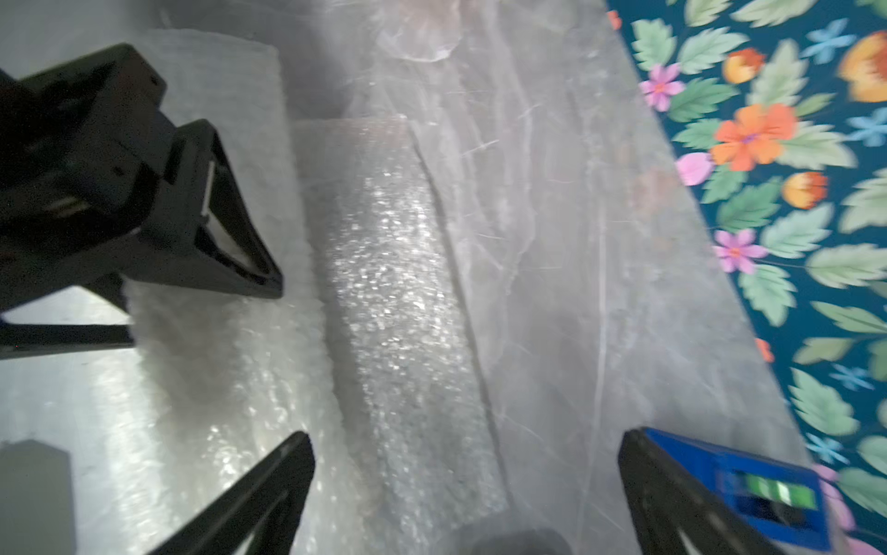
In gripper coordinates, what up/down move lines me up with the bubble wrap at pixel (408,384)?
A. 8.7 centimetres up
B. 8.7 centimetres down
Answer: B
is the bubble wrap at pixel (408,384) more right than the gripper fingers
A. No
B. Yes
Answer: A
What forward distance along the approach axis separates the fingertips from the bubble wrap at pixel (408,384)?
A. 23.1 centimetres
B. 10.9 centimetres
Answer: B
